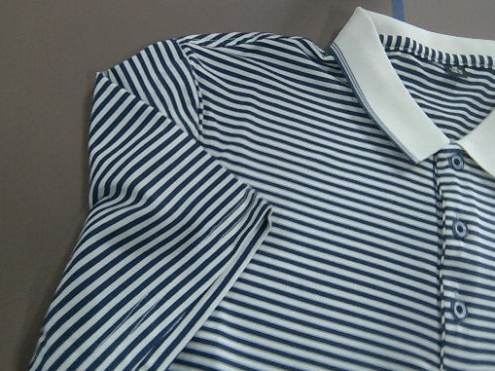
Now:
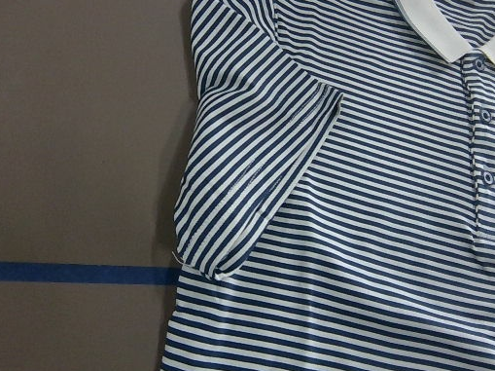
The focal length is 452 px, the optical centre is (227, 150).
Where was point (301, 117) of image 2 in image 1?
[220, 233]
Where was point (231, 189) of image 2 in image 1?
[104, 340]
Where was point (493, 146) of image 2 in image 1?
[468, 268]
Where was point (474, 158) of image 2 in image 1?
[442, 283]
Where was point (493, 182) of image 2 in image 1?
[466, 315]
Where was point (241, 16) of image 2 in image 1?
[153, 108]
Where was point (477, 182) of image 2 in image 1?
[445, 316]
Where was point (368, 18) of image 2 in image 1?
[319, 104]
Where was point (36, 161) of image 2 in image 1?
out of view
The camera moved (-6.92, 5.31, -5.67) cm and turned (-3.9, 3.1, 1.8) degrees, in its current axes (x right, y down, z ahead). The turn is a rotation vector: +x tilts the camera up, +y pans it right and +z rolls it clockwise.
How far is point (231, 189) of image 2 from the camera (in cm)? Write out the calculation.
Match in image 1: (104, 340)
Lens distortion: small
Corrected for the turn = (104, 340) rotated by (3.9, -3.1, -1.8) degrees = (86, 311)
Shift in x = 86 - 231 = -145 px
Pixels from centre = 86 - 227 = -141 px
Depth = (focal length * move right - pixels from centre * move ahead) / shift = (452 * (-6.92) - (-141) * (-5.67)) / (-145) = (-3127.84 - 799.47) / (-145) = -3927.31 / (-145) = 27.1 cm
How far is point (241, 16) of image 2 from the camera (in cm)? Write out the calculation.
Match in image 1: (153, 108)
Lens distortion: small
Corrected for the turn = (153, 108) rotated by (3.9, -3.1, -1.8) degrees = (125, 79)
Shift in x = 125 - 241 = -116 px
Pixels from centre = 125 - 227 = -102 px
Depth = (focal length * move right - pixels from centre * move ahead) / shift = (452 * (-6.92) - (-102) * (-5.67)) / (-116) = (-3127.84 - 578.34) / (-116) = -3706.18 / (-116) = 31.9 cm
